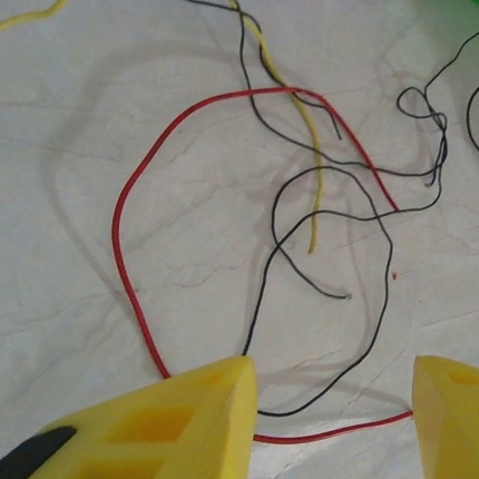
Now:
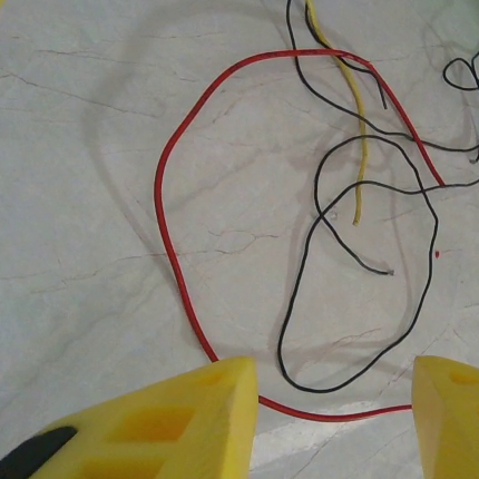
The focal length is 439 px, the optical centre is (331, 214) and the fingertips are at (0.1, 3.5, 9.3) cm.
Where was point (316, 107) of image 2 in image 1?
[272, 142]
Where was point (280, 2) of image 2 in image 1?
[234, 44]
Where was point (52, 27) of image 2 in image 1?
[11, 80]
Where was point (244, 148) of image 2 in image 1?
[202, 185]
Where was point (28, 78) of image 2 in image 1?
out of view
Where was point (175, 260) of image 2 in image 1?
[133, 296]
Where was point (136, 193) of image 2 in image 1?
[95, 234]
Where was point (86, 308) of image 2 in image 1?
[47, 347]
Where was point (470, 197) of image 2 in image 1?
[426, 219]
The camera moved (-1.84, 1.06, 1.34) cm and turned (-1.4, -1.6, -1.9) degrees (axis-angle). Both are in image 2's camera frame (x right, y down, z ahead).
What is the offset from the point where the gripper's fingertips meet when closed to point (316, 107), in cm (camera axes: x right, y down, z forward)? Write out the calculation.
Match in image 1: (272, 142)
Lens distortion: small
Without the rotation = (272, 142) rotated by (1.4, 1.6, 1.9) degrees = (287, 129)
Shift in x = 287 - 316 = -29 px
Pixels from centre = 287 - 331 = -44 px
Depth = (focal length * move right - pixels from centre * move ahead) / shift = (439 * (-1.84) - (-44) * 1.34) / (-29) = (-807.76 - (-58.96)) / (-29) = -748.8 / (-29) = 25.8 cm
Right of the camera = (x - centre x) * depth / focal length = (316 - 331) * 25.8 / 439 = -0.9 cm
Down from the camera = (y - centre y) * depth / focal length = (107 - 214) * 25.8 / 439 = -6.3 cm
Offset = (right, down, depth) - fingertips = (-0.9, -6.3, 25.8) - (0.1, 3.5, 9.3) = (-1.0, -9.8, 16.5) cm
Would the fingertips close on that exact spot? no
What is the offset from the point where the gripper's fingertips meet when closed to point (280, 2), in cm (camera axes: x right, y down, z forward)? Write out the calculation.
Match in image 1: (234, 44)
Lens distortion: small
Without the rotation = (234, 44) rotated by (1.4, 1.6, 1.9) degrees = (252, 30)
Shift in x = 252 - 280 = -28 px
Pixels from centre = 252 - 331 = -79 px
Depth = (focal length * move right - pixels from centre * move ahead) / shift = (439 * (-1.84) - (-79) * 1.34) / (-28) = (-807.76 - (-105.86)) / (-28) = -701.9 / (-28) = 25.1 cm
Right of the camera = (x - centre x) * depth / focal length = (280 - 331) * 25.1 / 439 = -2.9 cm
Down from the camera = (y - centre y) * depth / focal length = (2 - 214) * 25.1 / 439 = -12.1 cm
Offset = (right, down, depth) - fingertips = (-2.9, -12.1, 25.1) - (0.1, 3.5, 9.3) = (-3.0, -15.6, 15.8) cm
Would the fingertips close on that exact spot? no
